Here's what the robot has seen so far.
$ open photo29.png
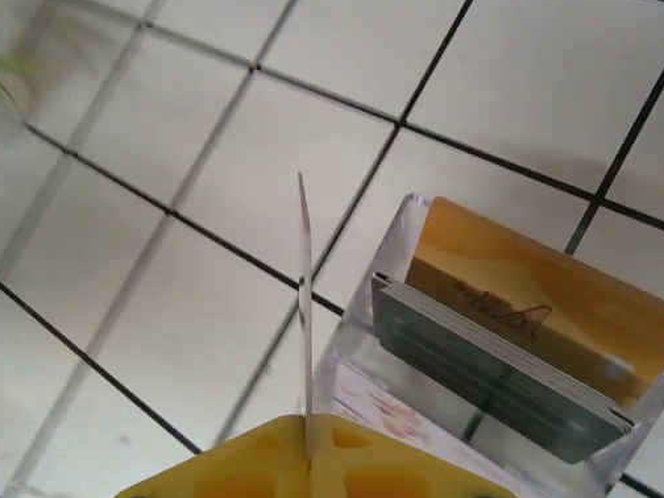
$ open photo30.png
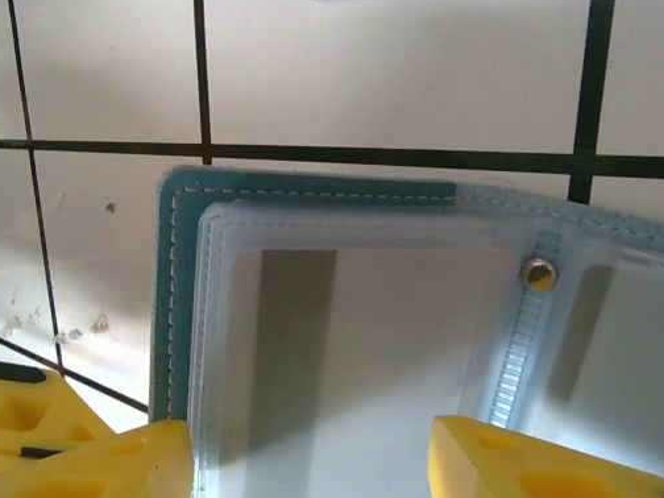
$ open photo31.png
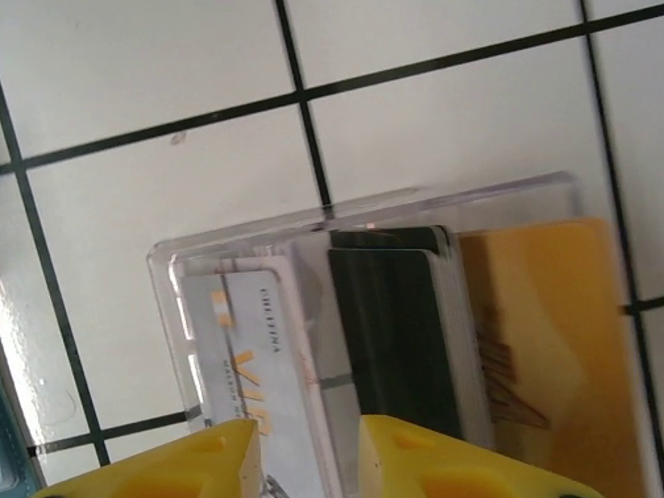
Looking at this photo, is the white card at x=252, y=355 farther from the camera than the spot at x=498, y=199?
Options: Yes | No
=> No
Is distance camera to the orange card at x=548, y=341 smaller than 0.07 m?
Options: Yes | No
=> No
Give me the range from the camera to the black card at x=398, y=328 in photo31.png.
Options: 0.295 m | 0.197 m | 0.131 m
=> 0.131 m
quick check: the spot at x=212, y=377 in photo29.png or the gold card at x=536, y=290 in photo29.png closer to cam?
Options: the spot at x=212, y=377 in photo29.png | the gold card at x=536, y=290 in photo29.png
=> the gold card at x=536, y=290 in photo29.png
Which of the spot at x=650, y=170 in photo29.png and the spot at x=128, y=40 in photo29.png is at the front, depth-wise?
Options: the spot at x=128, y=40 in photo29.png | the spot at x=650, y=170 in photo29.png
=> the spot at x=650, y=170 in photo29.png
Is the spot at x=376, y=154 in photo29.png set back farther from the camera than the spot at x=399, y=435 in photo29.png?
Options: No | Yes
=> Yes
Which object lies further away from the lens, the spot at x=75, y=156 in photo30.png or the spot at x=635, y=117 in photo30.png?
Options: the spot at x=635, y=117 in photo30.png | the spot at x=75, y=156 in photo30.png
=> the spot at x=75, y=156 in photo30.png
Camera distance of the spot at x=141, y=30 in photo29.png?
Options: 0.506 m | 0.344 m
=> 0.344 m
